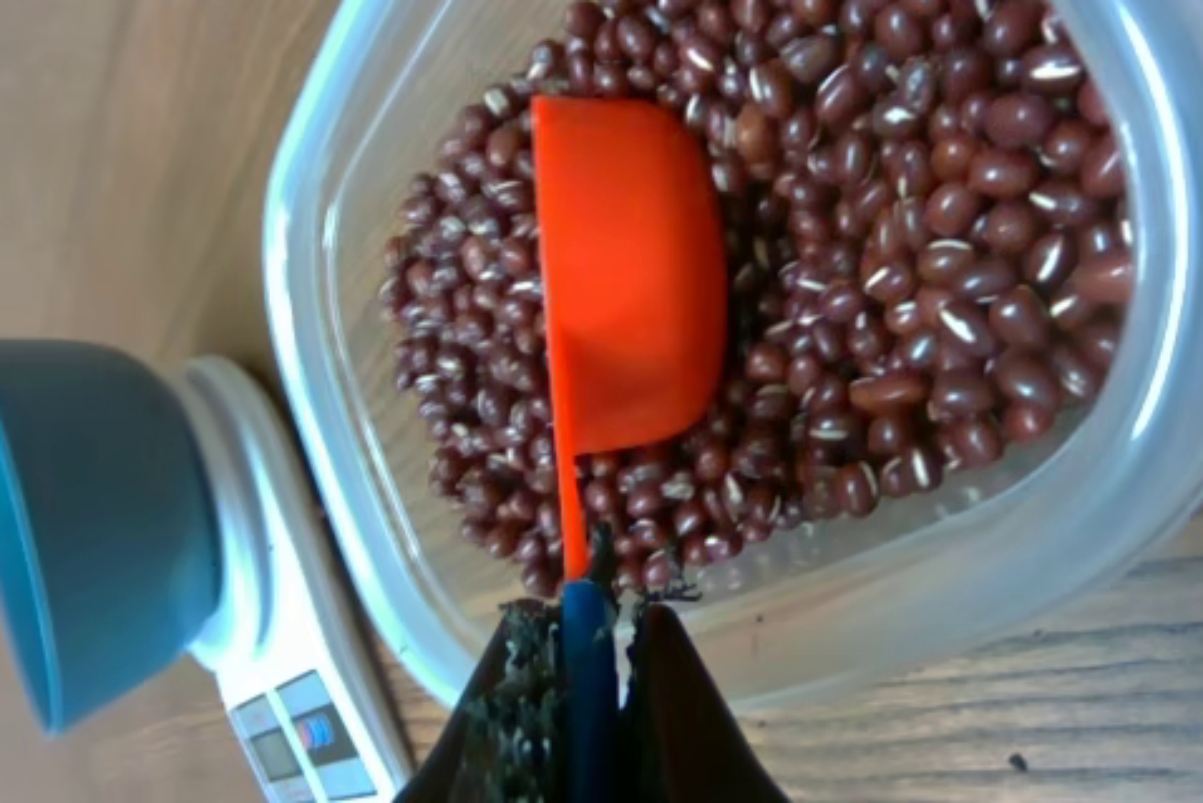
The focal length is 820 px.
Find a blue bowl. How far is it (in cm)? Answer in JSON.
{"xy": [86, 479], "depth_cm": 29.1}
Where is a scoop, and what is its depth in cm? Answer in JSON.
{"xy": [630, 215], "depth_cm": 11.6}
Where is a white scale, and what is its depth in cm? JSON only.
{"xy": [283, 650], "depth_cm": 34.8}
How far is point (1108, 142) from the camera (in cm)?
8.7
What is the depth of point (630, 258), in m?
0.115
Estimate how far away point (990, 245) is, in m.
0.098
